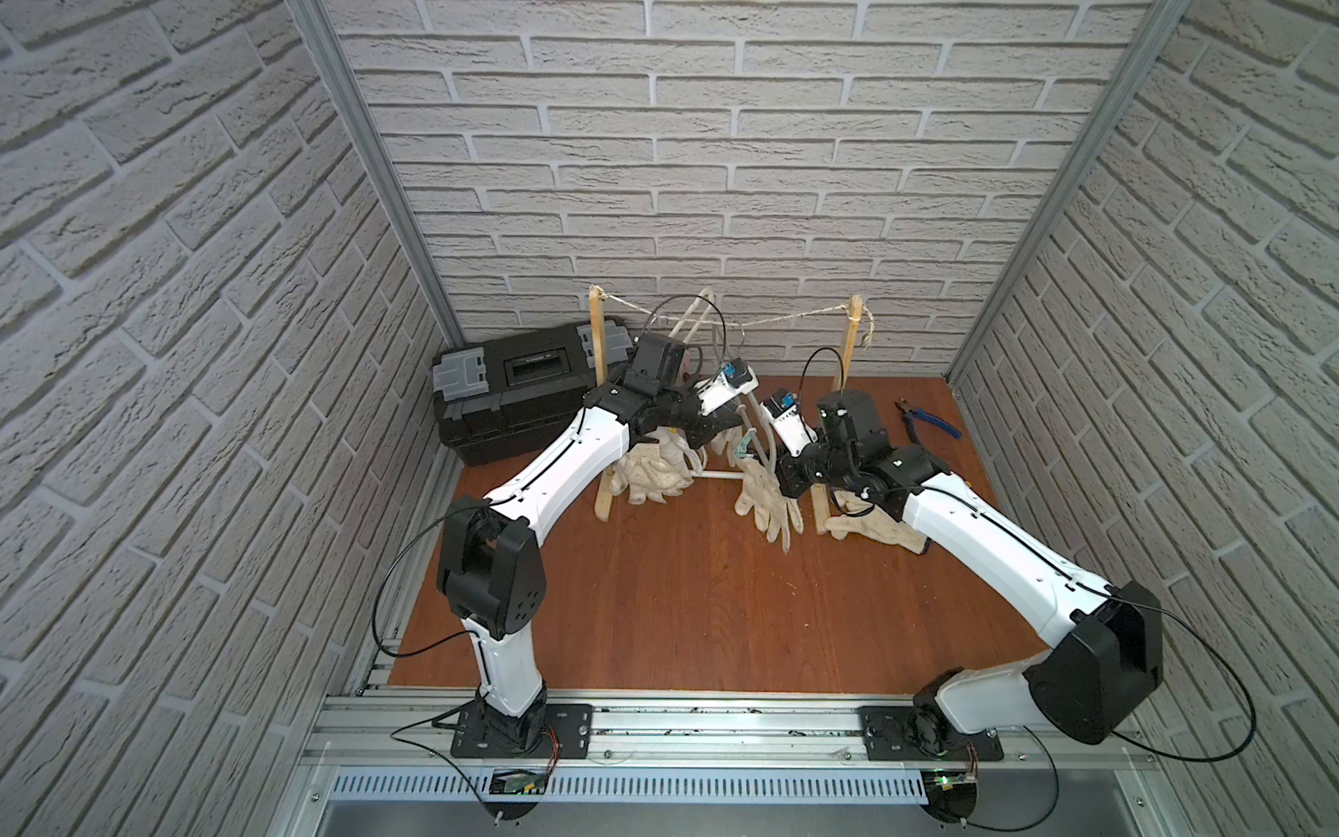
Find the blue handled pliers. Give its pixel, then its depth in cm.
(909, 413), 114.0 cm
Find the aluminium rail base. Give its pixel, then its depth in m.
(740, 766), 0.727 m
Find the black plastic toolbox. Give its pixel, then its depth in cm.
(507, 402), 95.0 cm
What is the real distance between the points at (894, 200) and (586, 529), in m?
0.848
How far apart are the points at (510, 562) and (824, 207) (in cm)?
83.3
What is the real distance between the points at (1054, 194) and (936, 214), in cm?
19.1
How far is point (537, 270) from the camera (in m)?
1.059
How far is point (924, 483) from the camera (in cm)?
54.8
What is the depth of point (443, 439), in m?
0.969
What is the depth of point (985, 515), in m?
0.508
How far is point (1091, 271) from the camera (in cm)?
84.7
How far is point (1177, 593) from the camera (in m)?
0.696
